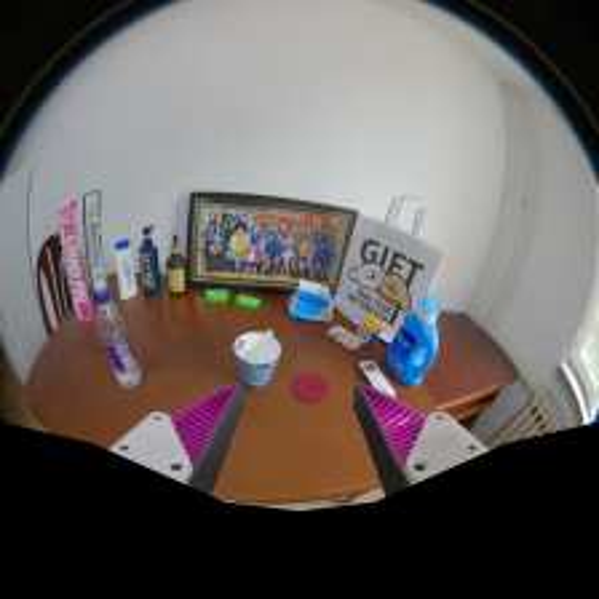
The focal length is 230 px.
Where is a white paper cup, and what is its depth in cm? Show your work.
Position in the image: (258, 354)
Endpoints: (256, 332), (256, 389)
Size in pixels = 389 − 332 = 57 px
Physical size ≈ 12.2 cm
Distance = focal length × physical size ÷ size in pixels = 230 × 12.2 ÷ 57 = 49.2 cm
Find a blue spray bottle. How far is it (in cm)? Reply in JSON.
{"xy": [415, 348], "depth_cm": 53.8}
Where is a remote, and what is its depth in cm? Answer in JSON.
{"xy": [373, 373], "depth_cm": 56.8}
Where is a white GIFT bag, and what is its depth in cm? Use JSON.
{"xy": [389, 271], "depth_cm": 66.3}
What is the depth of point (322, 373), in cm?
56.7
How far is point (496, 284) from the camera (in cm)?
102.9
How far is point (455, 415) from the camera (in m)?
0.72
